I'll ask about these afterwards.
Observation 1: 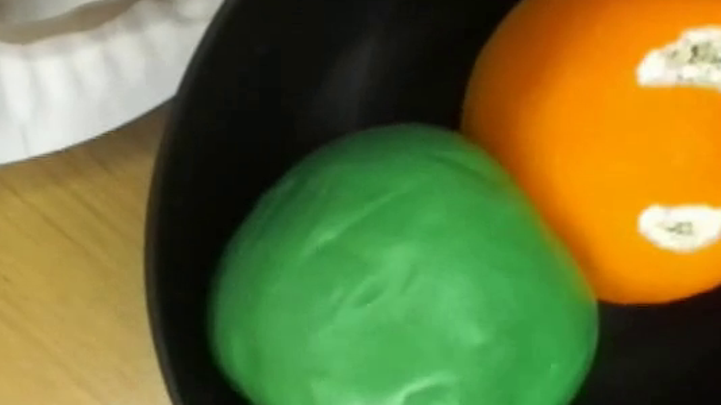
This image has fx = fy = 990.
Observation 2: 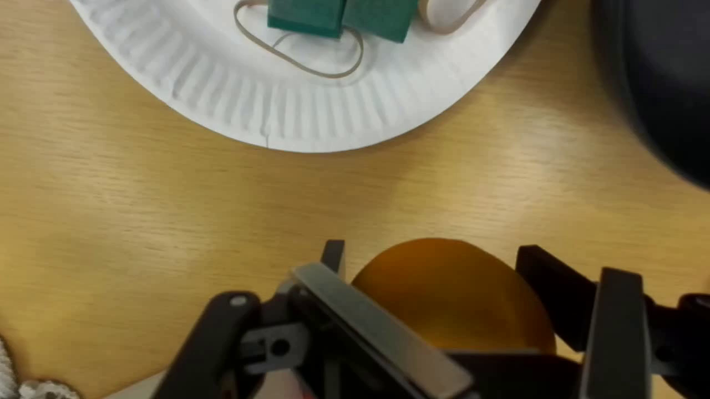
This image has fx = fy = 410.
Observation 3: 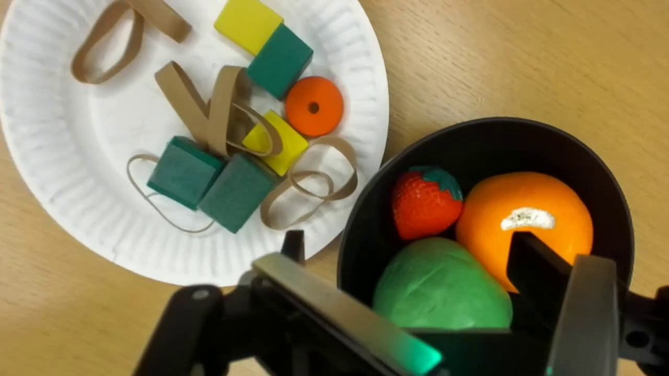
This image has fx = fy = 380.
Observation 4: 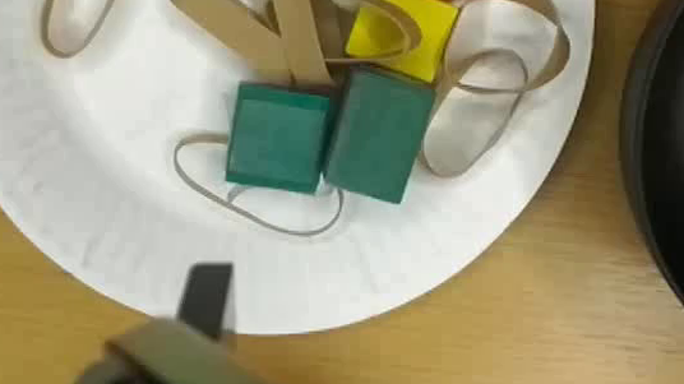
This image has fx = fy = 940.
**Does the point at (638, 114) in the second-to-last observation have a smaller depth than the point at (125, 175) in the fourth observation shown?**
yes

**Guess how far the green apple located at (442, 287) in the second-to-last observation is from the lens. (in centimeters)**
20

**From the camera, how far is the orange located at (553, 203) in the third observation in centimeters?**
21

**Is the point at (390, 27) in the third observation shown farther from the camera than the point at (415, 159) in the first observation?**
yes

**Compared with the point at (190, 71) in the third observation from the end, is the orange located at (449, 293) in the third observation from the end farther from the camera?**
no

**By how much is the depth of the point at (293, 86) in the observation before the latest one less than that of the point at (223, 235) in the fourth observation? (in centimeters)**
11

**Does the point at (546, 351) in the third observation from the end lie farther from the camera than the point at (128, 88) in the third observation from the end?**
no

